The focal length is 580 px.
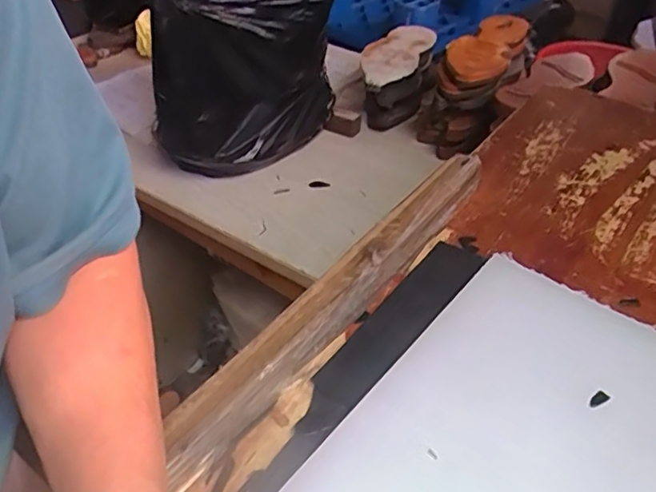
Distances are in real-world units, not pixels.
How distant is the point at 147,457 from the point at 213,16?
2.087 feet

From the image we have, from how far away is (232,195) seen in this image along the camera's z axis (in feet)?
3.00

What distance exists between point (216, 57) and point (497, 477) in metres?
0.65

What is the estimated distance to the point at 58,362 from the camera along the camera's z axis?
0.31 m

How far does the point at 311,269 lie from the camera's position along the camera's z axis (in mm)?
788

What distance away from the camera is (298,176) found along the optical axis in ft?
3.13

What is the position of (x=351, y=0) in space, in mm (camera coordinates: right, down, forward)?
(68, -710, 1676)

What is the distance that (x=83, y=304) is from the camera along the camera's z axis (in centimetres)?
32.5

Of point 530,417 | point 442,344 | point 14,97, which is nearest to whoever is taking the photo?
point 14,97

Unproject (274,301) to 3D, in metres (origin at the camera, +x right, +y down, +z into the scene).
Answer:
(-0.118, 0.123, 1.287)

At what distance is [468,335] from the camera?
0.43 meters

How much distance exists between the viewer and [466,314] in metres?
0.44

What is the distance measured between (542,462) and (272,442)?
173mm

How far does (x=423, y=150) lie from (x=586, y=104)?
0.31 metres

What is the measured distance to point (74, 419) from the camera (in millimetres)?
296

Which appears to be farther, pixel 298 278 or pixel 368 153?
pixel 368 153

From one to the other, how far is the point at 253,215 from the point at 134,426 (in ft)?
1.92

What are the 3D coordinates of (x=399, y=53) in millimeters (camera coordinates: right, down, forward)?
(132, -356, 1070)

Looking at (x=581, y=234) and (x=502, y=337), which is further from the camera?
(x=581, y=234)

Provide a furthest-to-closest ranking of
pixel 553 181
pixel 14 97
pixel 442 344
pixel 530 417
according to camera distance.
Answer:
pixel 553 181 > pixel 442 344 > pixel 530 417 > pixel 14 97

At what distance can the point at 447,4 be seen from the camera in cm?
178.1

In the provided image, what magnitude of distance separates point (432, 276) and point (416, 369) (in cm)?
12.3
